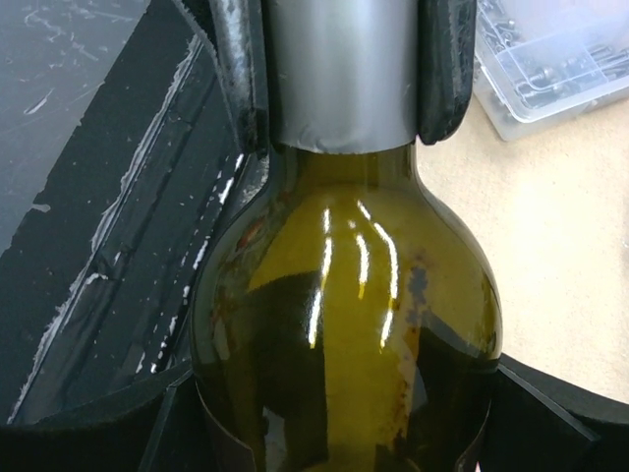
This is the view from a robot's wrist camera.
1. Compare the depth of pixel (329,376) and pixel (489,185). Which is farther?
pixel (489,185)
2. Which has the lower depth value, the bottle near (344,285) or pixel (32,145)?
bottle near (344,285)
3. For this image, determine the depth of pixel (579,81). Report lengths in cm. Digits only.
27.1
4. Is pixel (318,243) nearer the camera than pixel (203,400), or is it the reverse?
pixel (318,243)
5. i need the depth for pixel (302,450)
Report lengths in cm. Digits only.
8.2
